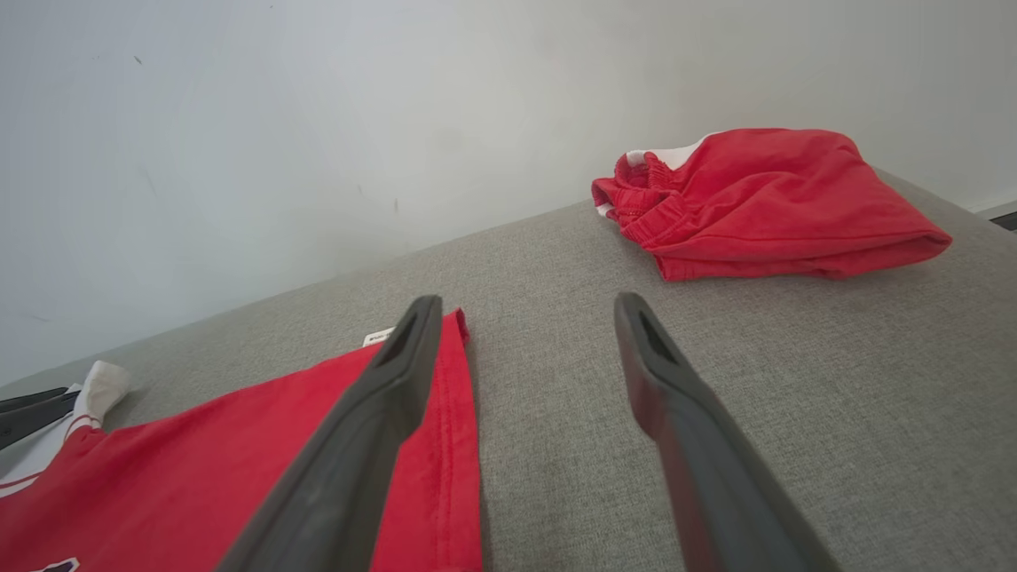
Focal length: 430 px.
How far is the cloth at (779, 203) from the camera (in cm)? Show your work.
Actual size ~ 18.2 cm
Endpoints: (596, 206), (906, 202)
Size in the image = sqrt((906 - 596)**2 + (206 - 202)**2) = 310 px
Depth = focal length * actual size / size in the image = 430 * 18.2 / 310 = 25.2 cm
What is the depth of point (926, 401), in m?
0.170
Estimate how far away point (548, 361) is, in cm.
23.1
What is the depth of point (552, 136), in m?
0.505
